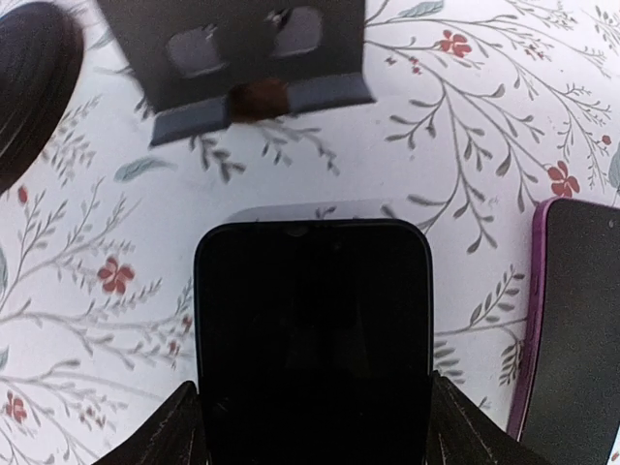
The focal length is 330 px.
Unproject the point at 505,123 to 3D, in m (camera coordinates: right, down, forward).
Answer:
(0.078, -0.043, 0.113)

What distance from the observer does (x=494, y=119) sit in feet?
0.369

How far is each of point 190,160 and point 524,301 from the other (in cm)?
13.1

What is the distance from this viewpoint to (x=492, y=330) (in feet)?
0.334

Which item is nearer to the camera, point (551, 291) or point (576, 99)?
point (551, 291)

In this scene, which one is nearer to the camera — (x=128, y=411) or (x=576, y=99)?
(x=128, y=411)

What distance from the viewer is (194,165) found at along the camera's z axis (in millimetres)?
105

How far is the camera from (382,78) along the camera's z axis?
0.369 ft

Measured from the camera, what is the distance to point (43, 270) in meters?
0.098

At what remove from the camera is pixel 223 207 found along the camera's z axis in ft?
0.341

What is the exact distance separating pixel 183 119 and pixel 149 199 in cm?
3.1

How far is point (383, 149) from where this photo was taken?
10.8 centimetres

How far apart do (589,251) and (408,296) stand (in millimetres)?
84

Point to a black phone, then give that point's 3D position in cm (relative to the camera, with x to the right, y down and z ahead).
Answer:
(312,320), at (0.0, 2.6, 9.3)

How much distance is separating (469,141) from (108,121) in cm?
13.8

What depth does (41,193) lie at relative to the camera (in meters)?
0.102

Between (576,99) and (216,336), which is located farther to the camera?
(576,99)

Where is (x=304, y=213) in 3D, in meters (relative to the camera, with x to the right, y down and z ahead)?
(-0.002, -0.005, 0.105)

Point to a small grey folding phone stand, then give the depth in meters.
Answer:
(257, 58), 0.083 meters
